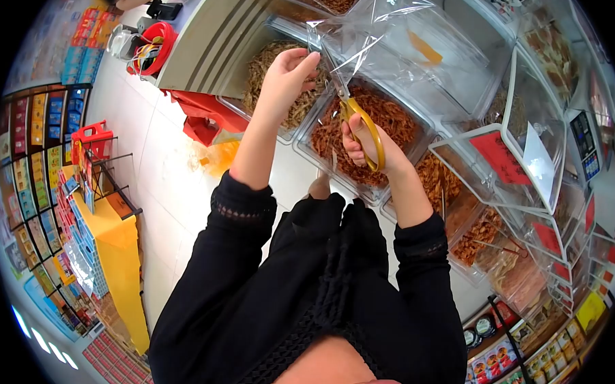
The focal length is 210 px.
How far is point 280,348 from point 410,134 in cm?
58.9

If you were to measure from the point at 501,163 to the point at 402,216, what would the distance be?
0.847 feet

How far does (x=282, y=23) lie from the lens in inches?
19.18

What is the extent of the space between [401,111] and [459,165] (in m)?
0.349

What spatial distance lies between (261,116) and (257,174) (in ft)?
0.270

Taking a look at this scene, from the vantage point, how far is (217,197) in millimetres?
287

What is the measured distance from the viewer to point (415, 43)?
304 millimetres

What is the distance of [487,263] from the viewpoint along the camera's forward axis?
27.16 inches

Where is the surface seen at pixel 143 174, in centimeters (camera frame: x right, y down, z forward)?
(-153.6, -14.7, 153.3)

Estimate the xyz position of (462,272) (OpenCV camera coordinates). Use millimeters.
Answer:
(563, 301, 572)

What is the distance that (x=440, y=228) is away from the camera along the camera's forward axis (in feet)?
0.982

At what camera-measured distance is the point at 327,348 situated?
0.177 meters

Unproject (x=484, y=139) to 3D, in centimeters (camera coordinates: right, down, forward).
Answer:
(33.1, -9.6, 28.1)

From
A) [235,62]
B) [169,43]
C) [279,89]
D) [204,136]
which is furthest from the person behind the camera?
[204,136]

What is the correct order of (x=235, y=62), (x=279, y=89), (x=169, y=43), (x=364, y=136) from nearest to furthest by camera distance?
1. (x=279, y=89)
2. (x=364, y=136)
3. (x=169, y=43)
4. (x=235, y=62)

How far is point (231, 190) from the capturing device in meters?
0.276

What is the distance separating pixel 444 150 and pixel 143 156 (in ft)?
7.205

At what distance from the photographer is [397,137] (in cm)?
54.8

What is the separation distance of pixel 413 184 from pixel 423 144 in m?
0.306

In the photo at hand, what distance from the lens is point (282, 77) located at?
234mm

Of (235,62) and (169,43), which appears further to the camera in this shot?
(235,62)

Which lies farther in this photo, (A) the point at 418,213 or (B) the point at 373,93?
(B) the point at 373,93
